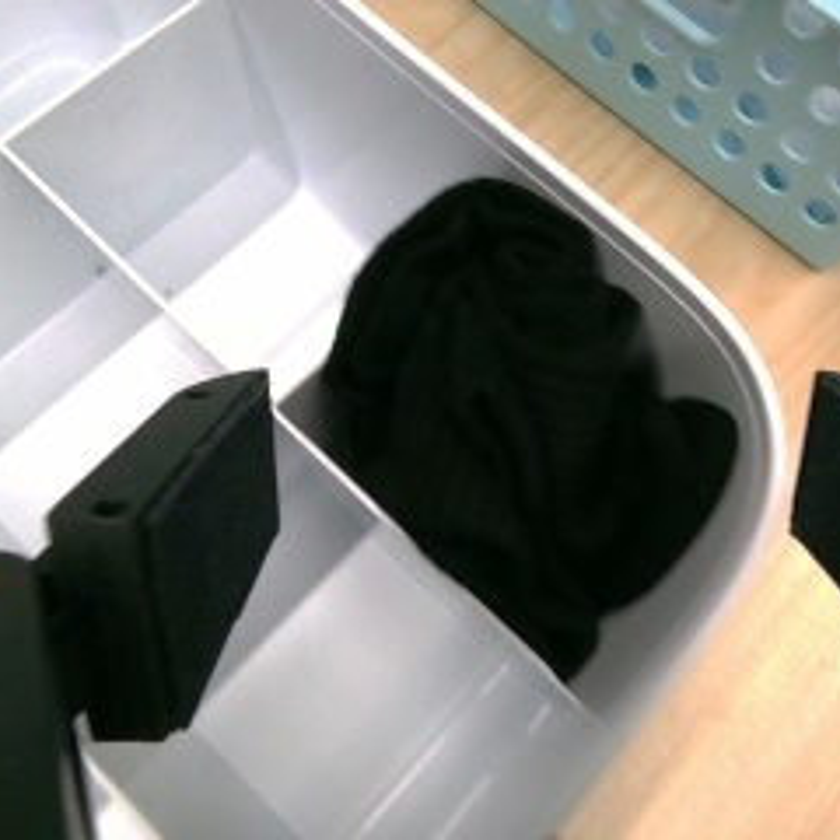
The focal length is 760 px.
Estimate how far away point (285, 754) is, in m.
0.175
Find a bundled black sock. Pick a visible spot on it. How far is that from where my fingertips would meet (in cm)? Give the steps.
Where the fingertips would meet: at (554, 434), depth ≈ 11.2 cm
Bundled black sock: at (544, 474), depth ≈ 13.3 cm
Forward = object depth - fingertip depth = 13.3 - 11.2 = 2.1 cm
Right of the fingertips ≈ 0.0 cm
Down from the fingertips ≈ 0.7 cm
Straight-line distance = sqrt(forward^2 + right^2 + down^2) = sqrt(2.1^2 + 0.0^2 + 0.7^2) = 2.2 cm
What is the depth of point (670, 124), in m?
0.214
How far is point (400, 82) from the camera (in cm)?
14.4
